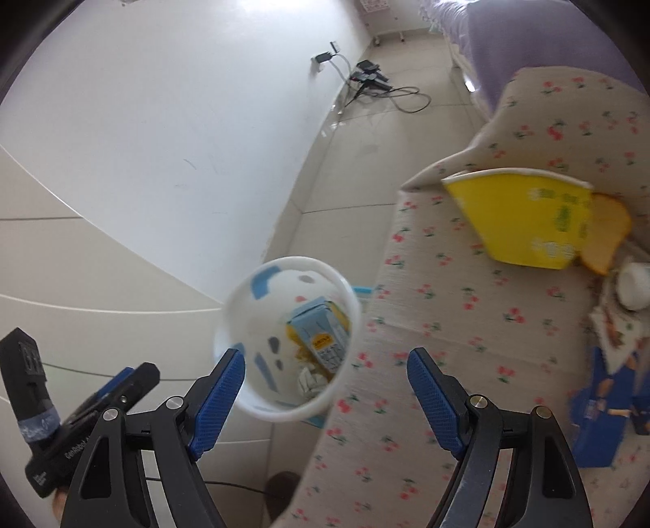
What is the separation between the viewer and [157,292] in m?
0.312

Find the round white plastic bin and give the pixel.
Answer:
(345, 293)

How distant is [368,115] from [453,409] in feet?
3.891

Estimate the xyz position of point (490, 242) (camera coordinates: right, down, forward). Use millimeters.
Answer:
(127, -33, 163)

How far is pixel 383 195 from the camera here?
26.97 inches

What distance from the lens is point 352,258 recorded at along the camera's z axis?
0.640 meters

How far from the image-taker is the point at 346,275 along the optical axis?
2.052 feet

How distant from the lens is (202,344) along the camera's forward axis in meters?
0.383

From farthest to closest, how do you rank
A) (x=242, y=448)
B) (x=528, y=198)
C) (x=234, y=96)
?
(x=234, y=96), (x=242, y=448), (x=528, y=198)

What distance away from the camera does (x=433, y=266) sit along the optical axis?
20.1 cm

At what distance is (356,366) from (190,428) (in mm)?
150

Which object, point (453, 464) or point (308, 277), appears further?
point (308, 277)

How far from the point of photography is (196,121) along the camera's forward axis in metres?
0.425

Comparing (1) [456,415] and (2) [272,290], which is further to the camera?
(2) [272,290]

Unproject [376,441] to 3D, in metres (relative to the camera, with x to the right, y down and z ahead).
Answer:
(0.038, 0.119, 0.162)

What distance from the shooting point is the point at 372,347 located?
0.639ft

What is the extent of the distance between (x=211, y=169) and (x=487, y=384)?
619 millimetres

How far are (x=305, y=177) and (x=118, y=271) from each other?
27.03 inches
